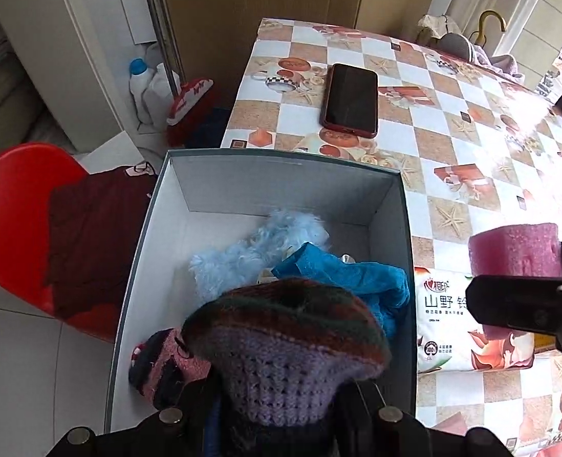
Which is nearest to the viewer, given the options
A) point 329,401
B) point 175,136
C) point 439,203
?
point 329,401

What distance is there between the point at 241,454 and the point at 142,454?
0.029 m

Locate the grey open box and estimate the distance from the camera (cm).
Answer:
(407, 254), 22.7 cm

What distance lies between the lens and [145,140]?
3.698ft

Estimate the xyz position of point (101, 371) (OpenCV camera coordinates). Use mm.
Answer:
(-535, 402, 748)

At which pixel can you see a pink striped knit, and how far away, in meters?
[169,362], 0.196 meters

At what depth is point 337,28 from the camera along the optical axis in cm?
54.8

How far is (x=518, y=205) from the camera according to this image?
0.388m

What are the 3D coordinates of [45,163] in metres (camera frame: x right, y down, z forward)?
(-0.483, -0.157, 0.512)

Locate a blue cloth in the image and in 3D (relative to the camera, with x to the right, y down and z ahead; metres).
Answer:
(353, 280), at (0.046, 0.032, 0.192)

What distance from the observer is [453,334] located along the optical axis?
0.230 meters

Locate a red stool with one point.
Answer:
(0, 213)

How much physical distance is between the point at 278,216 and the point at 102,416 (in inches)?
33.38

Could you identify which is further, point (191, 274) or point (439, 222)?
point (439, 222)

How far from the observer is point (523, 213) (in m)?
0.382

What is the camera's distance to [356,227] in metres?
0.341

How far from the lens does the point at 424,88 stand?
0.490 meters

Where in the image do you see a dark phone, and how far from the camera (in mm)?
(351, 98), 438 mm

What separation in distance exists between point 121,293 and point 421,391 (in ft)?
1.803

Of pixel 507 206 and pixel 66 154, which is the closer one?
pixel 507 206

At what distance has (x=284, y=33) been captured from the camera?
0.531 m

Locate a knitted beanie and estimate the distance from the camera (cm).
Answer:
(287, 336), 7.4 cm
